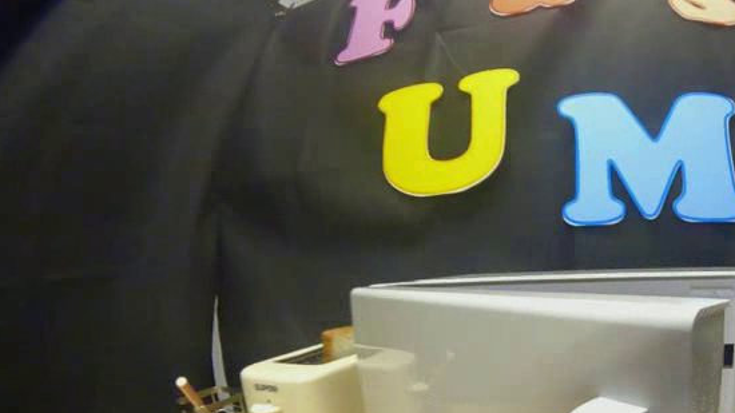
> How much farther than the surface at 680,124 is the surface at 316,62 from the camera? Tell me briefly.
Just about 0.513 m.
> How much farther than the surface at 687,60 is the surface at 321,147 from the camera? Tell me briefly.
Just about 0.347 m.
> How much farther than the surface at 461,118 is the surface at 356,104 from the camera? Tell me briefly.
Just about 0.151 m.
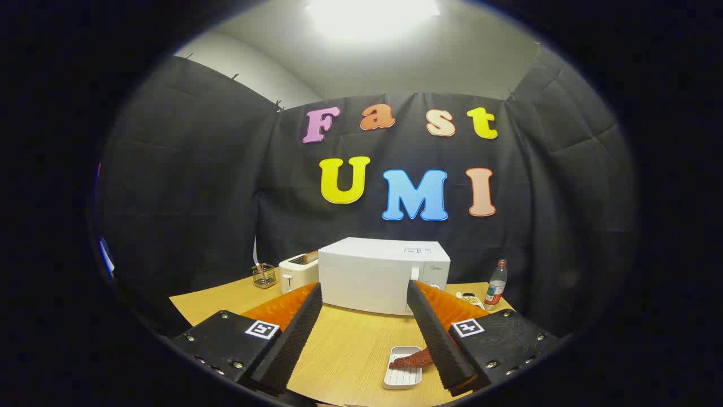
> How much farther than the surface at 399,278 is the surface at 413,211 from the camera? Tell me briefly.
Just about 0.449 m.
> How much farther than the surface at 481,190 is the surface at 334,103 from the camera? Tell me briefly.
Just about 0.283 m.
